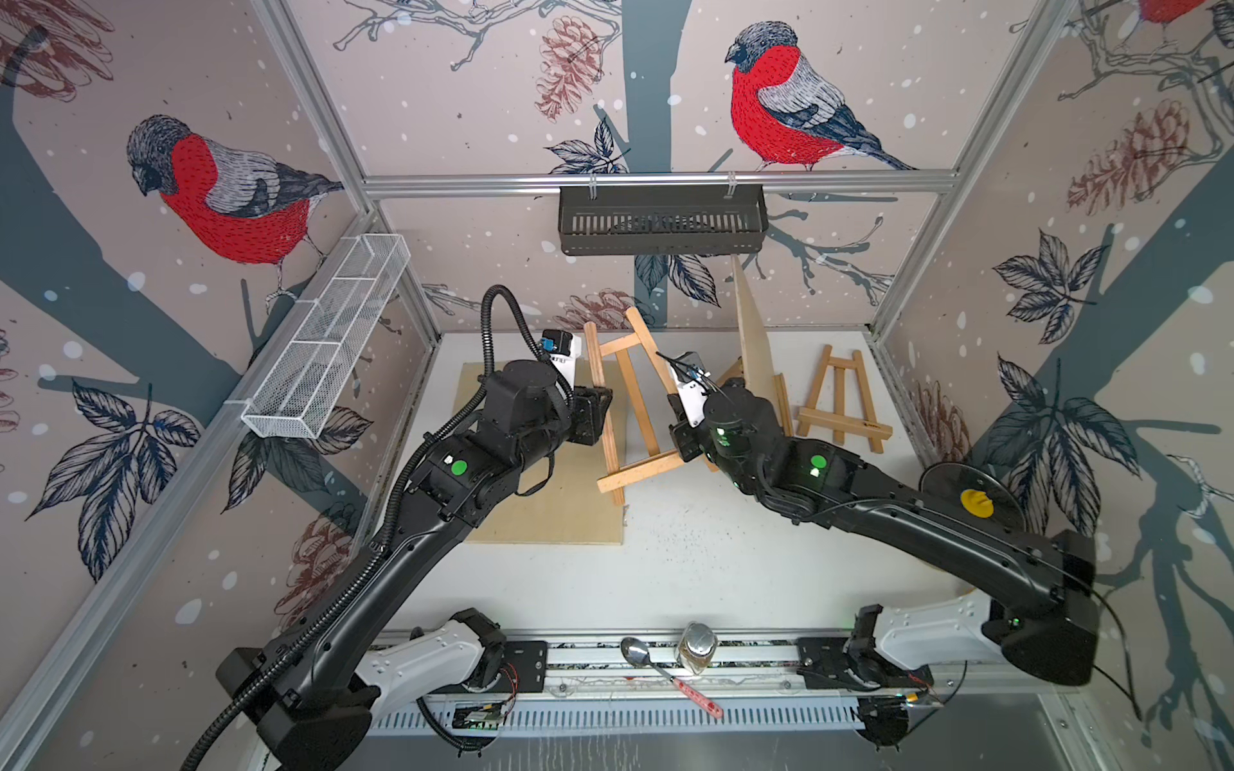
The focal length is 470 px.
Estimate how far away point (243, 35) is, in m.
0.695
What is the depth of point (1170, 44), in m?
0.553
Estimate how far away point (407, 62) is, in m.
0.796
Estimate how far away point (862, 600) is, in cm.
82.5
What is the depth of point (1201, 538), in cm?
53.9
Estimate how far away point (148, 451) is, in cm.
55.3
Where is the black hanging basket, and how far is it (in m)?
(601, 220), 1.078 m
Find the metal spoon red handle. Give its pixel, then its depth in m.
(635, 653), 0.752 m
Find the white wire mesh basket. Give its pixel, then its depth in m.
(292, 402), 0.706 m
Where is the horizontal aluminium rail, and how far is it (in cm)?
(731, 186), 91.6 cm
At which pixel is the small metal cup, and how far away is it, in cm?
(697, 646), 67.0 cm
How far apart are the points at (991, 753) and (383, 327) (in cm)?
133.4
